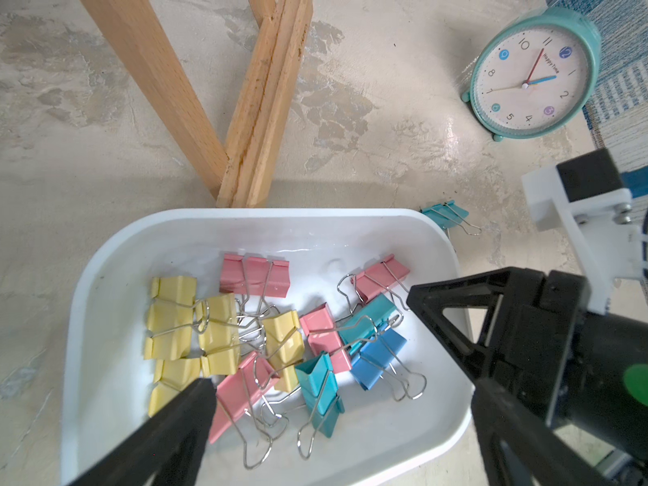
Query: The dozen binder clips at (265, 338): left or right of the hand?
Result: left
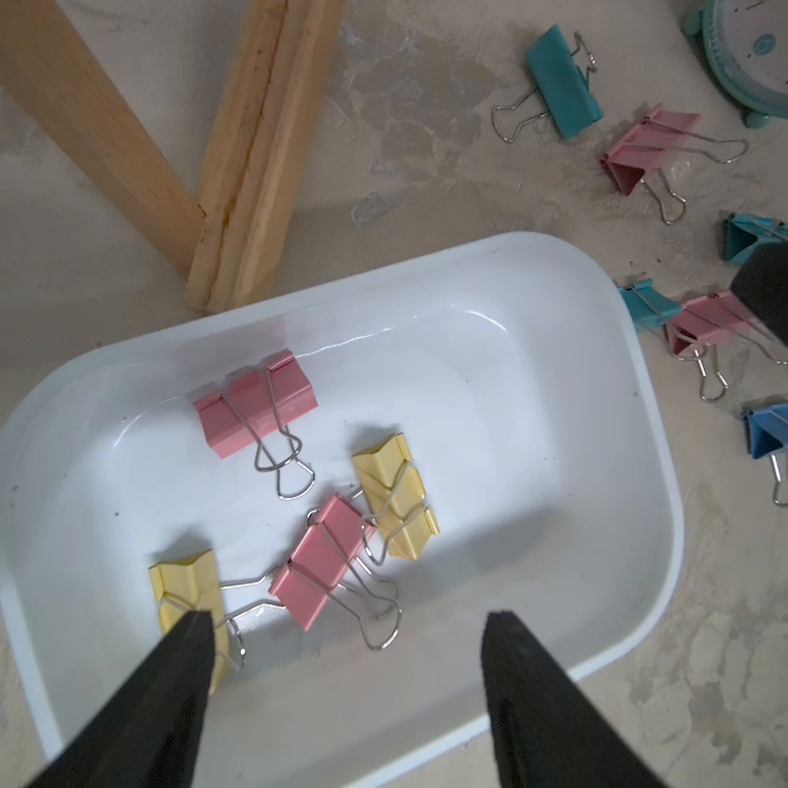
Query: The yellow clip at (185, 580): left or right of the hand?
Result: left
